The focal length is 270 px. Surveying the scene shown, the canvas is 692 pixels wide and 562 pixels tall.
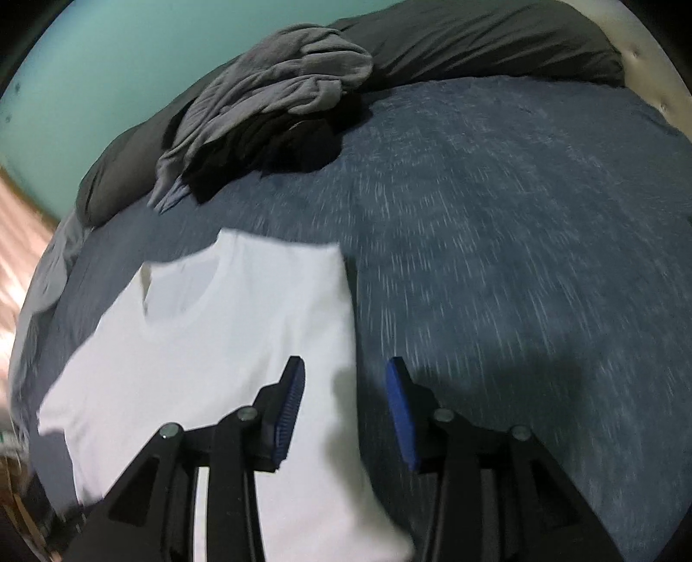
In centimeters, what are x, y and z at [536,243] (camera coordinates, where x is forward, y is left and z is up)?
(16.2, -14.5, 4.1)

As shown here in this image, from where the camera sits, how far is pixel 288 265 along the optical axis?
0.219 m

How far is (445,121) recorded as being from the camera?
280 mm

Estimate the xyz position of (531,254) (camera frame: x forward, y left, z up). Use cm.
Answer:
(16.0, -13.6, 3.2)

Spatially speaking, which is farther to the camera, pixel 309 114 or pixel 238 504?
pixel 309 114

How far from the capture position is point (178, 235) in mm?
356

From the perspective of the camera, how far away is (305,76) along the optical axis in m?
0.292

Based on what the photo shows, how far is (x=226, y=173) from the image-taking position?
0.362m

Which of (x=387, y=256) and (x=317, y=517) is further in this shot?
(x=387, y=256)

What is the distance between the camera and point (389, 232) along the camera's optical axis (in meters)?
0.216

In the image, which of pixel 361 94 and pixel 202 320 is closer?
pixel 202 320

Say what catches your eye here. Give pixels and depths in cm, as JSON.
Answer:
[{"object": "blue woven bedspread", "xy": [497, 260], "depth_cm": 16.8}]

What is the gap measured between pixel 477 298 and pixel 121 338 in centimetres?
41.3

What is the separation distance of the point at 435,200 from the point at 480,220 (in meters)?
0.046

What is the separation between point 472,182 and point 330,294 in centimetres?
17.1

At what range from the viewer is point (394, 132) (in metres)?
0.301

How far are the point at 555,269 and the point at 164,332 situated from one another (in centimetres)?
36.6

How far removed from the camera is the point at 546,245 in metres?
0.158
